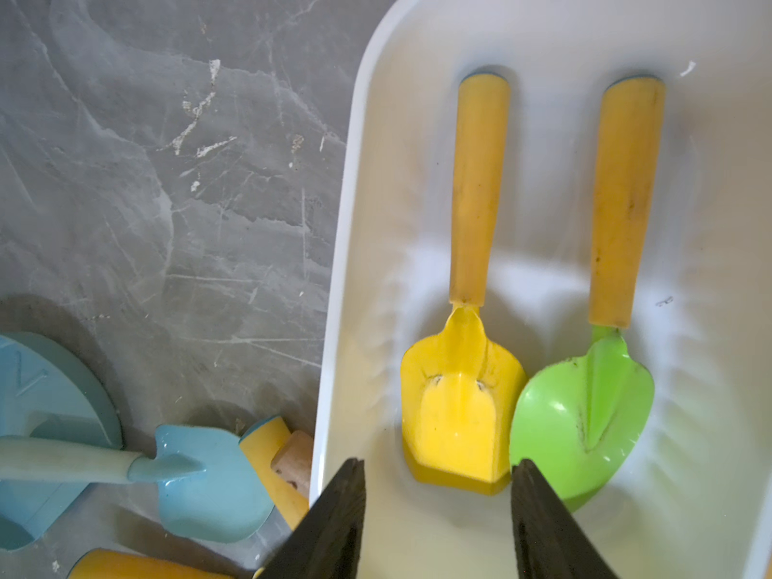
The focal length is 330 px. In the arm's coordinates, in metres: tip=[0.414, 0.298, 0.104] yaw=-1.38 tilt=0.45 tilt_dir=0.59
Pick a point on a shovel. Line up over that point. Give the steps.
Shovel: at (462, 379)
Going straight down, the gripper lands at: (458, 394)
Offset right in the image ≈ 0.002 m
Offset up in the image ≈ 0.008 m
Image right, in the arm's axes = (cos(yaw), sin(yaw)) = (cos(-1.38), sin(-1.38)) = (0.190, -0.982)
Image up, in the arm's axes = (-sin(yaw), cos(yaw)) = (0.982, 0.190)
Move = offset right * image right + offset up * image up = 0.002 * (0.190, -0.982) + 0.008 * (0.982, 0.190) = (0.008, 0.000) m
New position = tip + move = (0.414, 0.298) + (0.008, 0.000) = (0.422, 0.298) m
Length of the move = sqrt(0.008^2 + 0.000^2) = 0.008 m
Lined up before moving (within 0.02 m)? 0.008 < 0.02, so yes
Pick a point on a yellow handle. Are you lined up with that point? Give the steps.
Yellow handle: at (633, 99)
Going straight down, the gripper lands at: (458, 394)
Offset right in the image ≈ 0.073 m
Offset up in the image ≈ 0.125 m
Image right, in the arm's axes = (cos(yaw), sin(yaw)) = (cos(-1.38), sin(-1.38)) = (0.190, -0.982)
Image up, in the arm's axes = (-sin(yaw), cos(yaw)) = (0.982, 0.190)
Move = offset right * image right + offset up * image up = 0.073 * (0.190, -0.982) + 0.125 * (0.982, 0.190) = (0.137, -0.048) m
New position = tip + move = (0.414, 0.298) + (0.137, -0.048) = (0.551, 0.250) m
Length of the move = sqrt(0.137^2 + (-0.048)^2) = 0.145 m
Lined up (within 0.02 m)? 0.145 >= 0.02, so no
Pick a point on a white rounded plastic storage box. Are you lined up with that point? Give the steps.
White rounded plastic storage box: at (768, 69)
Going straight down, the gripper lands at: (458, 394)
Offset right in the image ≈ 0.106 m
Offset up in the image ≈ 0.121 m
Image right, in the arm's axes = (cos(yaw), sin(yaw)) = (cos(-1.38), sin(-1.38)) = (0.190, -0.982)
Image up, in the arm's axes = (-sin(yaw), cos(yaw)) = (0.982, 0.190)
Move = offset right * image right + offset up * image up = 0.106 * (0.190, -0.982) + 0.121 * (0.982, 0.190) = (0.139, -0.081) m
New position = tip + move = (0.414, 0.298) + (0.139, -0.081) = (0.553, 0.217) m
Length of the move = sqrt(0.139^2 + (-0.081)^2) = 0.161 m
Lined up (within 0.02 m)? 0.161 >= 0.02, so no
